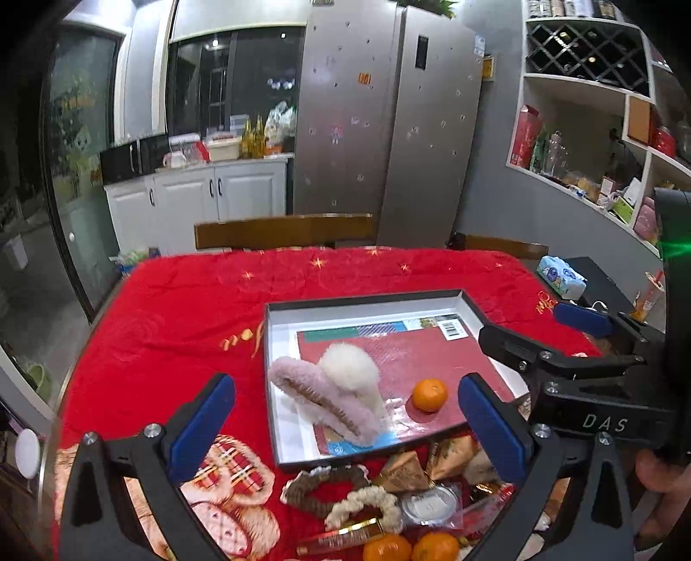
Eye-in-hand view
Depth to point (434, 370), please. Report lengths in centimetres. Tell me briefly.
Looking through the camera, point (434, 370) is about 31.3 cm away.
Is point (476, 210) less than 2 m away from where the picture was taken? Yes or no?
yes
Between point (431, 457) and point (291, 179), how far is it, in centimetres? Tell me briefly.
The distance separating point (291, 179) and point (431, 457) is roughly 159.4 cm.
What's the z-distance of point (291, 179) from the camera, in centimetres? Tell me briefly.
Point (291, 179) sits 148.0 cm from the camera.
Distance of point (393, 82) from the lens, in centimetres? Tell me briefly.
The depth of point (393, 82) is 87.9 cm.
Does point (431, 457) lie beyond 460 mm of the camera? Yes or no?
no
